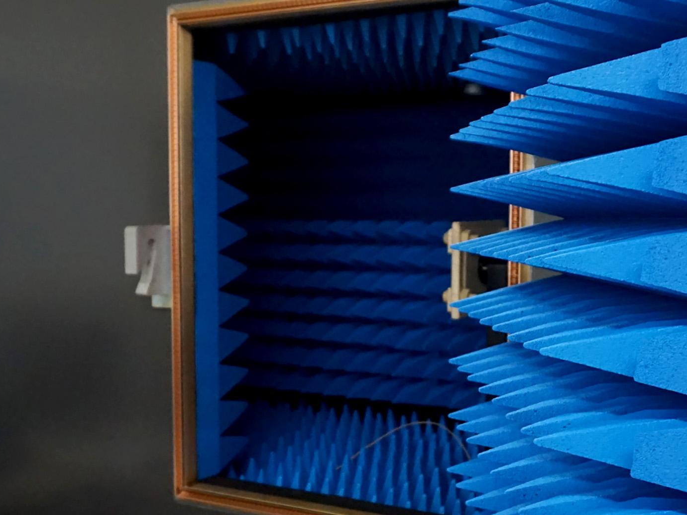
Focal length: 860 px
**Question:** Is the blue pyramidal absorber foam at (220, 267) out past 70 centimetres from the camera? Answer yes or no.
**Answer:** yes

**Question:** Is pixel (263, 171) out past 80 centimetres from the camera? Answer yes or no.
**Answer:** yes

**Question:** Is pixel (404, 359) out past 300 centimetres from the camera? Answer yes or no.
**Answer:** no

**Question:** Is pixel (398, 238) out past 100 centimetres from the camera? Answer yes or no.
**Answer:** yes

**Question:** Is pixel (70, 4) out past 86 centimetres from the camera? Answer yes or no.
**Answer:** yes

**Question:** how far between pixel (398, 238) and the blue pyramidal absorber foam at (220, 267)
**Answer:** around 42.5 centimetres

